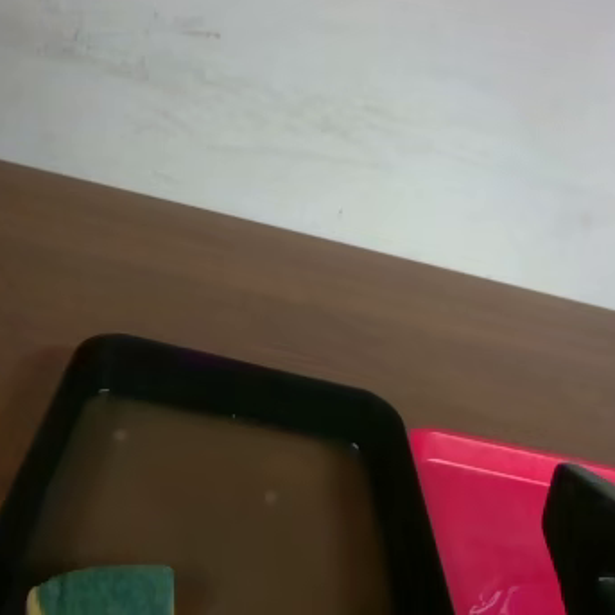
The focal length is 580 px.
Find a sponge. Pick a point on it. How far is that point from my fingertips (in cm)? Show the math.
Where the fingertips would meet: pixel (258, 499), depth ≈ 9.5 cm
Sponge: pixel (110, 589), depth ≈ 21.5 cm
Forward = object depth − fingertip depth = 21.5 − 9.5 = 12.0 cm
Right of the fingertips ≈ -5.6 cm
Down from the fingertips ≈ 7.6 cm
Distance = √(forward² + right² + down²) = √(12.0² + (-5.6)² + 7.6²) = 15.3 cm
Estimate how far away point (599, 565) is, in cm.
8.2
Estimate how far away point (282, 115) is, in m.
0.58
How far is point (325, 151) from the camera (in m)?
0.59
